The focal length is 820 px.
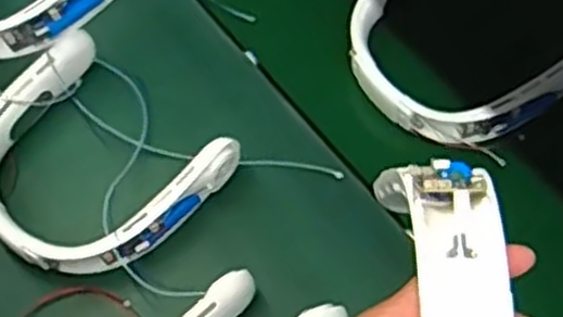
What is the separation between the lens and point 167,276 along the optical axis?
78.2cm

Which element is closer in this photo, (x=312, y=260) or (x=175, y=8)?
(x=312, y=260)

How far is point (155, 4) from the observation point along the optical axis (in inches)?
34.80

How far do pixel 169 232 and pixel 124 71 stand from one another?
20.5 cm

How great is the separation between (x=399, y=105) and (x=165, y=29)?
268 millimetres

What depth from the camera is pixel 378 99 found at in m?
0.808

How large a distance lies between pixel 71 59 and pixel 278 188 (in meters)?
0.245

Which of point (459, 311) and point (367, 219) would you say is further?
point (367, 219)

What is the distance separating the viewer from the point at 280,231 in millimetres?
787

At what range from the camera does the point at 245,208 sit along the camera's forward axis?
79.6 cm

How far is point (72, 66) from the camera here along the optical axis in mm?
834

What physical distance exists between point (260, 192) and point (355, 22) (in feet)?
0.656

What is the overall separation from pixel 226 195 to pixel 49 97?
7.94 inches

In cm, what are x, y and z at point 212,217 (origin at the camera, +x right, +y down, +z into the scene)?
(-6.7, 5.7, 79.7)

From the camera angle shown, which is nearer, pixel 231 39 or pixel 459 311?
pixel 459 311

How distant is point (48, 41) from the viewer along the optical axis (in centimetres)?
81.2

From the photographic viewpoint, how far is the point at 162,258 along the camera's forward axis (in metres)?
0.789

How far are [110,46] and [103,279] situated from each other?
0.260m

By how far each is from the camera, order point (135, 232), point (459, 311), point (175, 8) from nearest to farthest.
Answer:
point (459, 311) → point (135, 232) → point (175, 8)

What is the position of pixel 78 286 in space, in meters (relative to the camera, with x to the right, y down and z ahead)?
(-0.186, 0.117, 0.755)

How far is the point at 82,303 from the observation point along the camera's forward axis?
0.753m

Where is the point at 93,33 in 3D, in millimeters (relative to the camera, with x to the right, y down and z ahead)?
(-197, -132, 873)

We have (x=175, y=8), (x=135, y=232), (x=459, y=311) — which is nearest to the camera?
(x=459, y=311)
